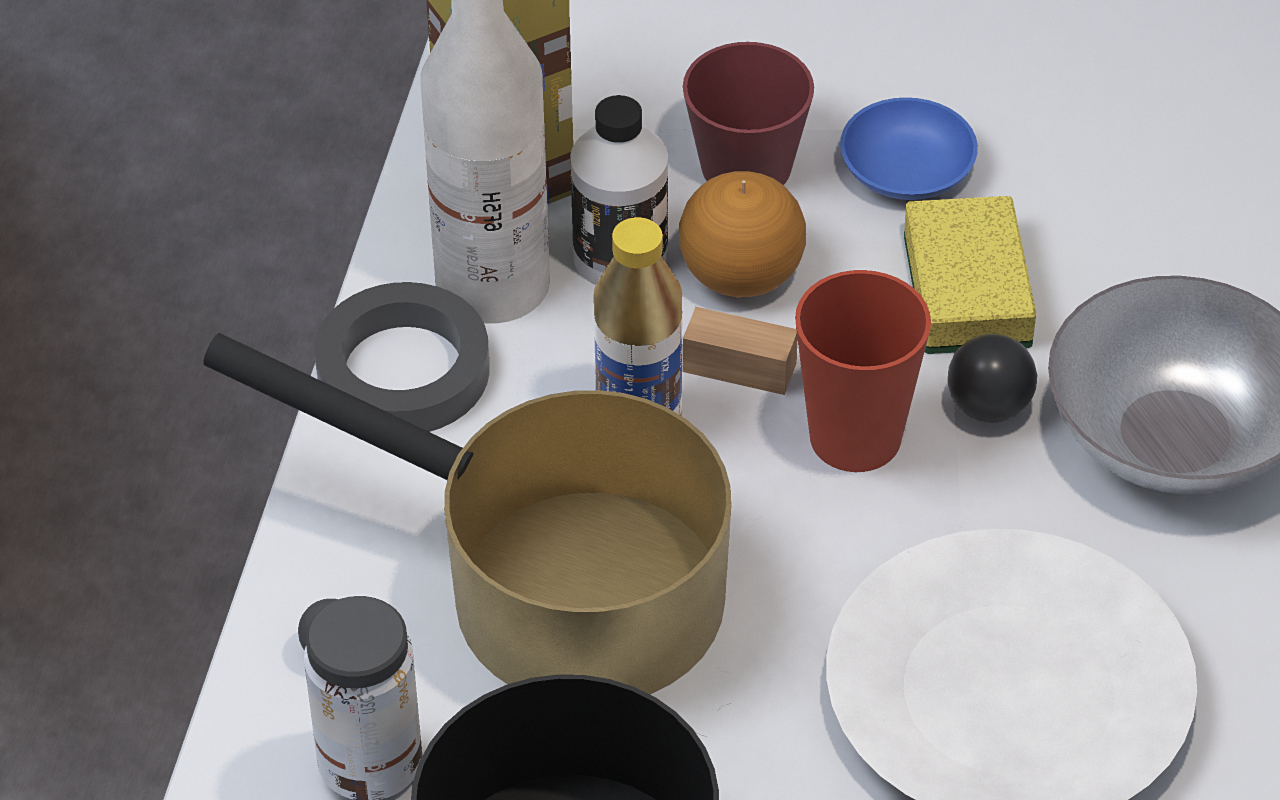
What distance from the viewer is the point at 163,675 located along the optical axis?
3090 mm

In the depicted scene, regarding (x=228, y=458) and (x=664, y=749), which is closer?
(x=664, y=749)

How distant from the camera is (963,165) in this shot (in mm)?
2328

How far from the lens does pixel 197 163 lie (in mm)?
3517

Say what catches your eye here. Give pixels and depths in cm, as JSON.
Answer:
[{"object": "bowl", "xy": [1172, 383], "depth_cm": 220.9}, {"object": "block", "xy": [740, 350], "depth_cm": 219.2}]

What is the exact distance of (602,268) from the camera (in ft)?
7.41

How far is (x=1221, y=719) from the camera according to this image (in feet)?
6.70

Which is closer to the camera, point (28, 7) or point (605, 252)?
point (605, 252)

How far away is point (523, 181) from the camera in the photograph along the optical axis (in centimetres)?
216.6

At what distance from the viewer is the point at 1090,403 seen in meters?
2.19

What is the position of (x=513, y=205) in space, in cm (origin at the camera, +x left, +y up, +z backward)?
(8.0, 12.3, -217.6)

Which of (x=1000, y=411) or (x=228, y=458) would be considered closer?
(x=1000, y=411)

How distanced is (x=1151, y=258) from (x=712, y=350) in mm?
313

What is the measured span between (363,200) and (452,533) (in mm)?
1503

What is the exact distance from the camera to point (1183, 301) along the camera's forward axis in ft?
7.23

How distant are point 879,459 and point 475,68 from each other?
13.88 inches

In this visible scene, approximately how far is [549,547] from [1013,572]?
0.28 metres

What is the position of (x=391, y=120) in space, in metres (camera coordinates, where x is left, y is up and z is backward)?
(0.257, 0.289, -3.557)
